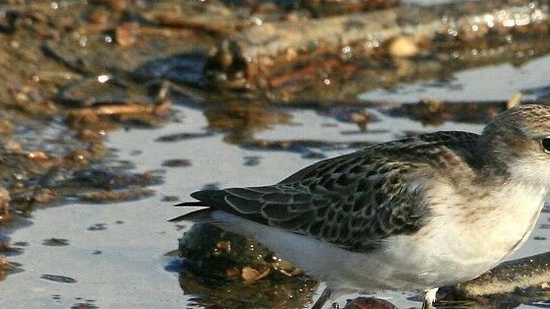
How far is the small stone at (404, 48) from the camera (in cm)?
1165.6
